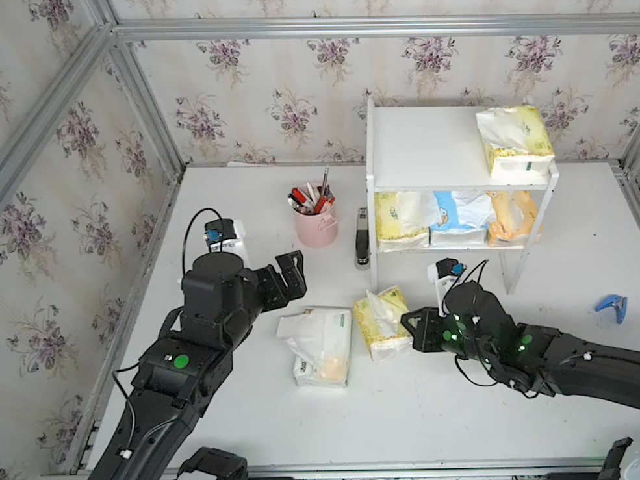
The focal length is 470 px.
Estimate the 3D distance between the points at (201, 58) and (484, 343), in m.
0.83
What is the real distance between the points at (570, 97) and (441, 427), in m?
0.80
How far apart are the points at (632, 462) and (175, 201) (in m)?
1.08
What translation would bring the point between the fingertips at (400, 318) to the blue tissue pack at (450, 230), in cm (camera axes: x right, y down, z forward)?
8.8, -15.2, 1.1
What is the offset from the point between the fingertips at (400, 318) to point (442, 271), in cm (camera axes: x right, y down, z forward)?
6.5, -9.0, -6.4
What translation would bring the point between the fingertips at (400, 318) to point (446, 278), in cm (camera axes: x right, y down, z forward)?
7.0, -8.1, -7.3
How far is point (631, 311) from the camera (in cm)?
96.5
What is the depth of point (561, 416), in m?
0.83
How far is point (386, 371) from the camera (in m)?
0.88
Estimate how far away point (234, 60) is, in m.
1.04
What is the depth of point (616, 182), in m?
1.21
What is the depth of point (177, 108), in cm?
112.3
